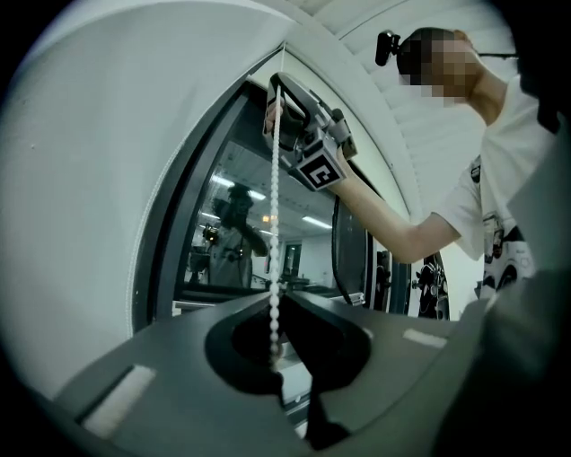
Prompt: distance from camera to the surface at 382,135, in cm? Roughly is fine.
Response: 98 cm

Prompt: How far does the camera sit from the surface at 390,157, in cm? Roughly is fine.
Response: 119 cm

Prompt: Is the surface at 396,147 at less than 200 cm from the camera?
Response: yes

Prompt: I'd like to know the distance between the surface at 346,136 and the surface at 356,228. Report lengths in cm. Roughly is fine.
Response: 55 cm

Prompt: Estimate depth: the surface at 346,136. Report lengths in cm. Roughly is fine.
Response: 17 cm

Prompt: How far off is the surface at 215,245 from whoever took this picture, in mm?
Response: 263 mm

